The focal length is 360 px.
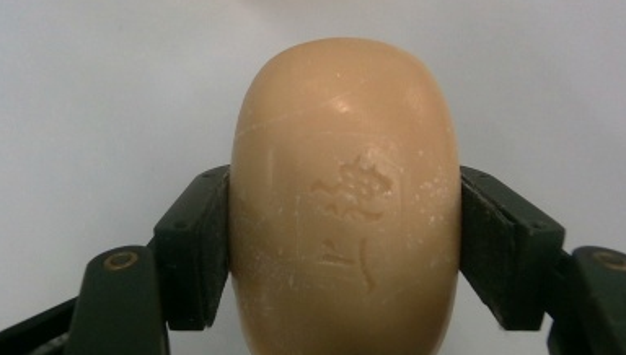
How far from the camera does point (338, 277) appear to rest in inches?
2.98

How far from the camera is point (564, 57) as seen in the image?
6.26 inches

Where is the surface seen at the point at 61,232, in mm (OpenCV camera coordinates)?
(-110, 24, 154)

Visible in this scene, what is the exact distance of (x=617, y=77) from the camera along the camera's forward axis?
158 millimetres

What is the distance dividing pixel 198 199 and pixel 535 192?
144mm

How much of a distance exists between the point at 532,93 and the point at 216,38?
0.145 meters

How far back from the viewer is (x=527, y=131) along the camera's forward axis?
0.156m

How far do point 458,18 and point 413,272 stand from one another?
0.133 metres

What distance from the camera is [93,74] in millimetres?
160

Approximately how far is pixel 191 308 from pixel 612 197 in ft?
0.579

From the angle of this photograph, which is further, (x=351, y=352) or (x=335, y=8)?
(x=335, y=8)

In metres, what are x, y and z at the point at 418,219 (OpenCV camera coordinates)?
(0.023, 0.009, 0.077)

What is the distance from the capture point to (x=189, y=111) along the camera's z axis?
158mm

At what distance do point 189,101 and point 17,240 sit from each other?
96 mm

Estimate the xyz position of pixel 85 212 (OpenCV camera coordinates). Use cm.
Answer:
(-10.0, 1.5, 15.4)

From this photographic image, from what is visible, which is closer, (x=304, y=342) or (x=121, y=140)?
(x=304, y=342)

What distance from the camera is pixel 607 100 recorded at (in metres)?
0.157

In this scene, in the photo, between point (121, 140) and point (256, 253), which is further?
point (121, 140)

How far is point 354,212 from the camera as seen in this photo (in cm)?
7.5

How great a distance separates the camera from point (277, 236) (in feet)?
0.256

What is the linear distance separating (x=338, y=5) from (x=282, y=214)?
0.403ft
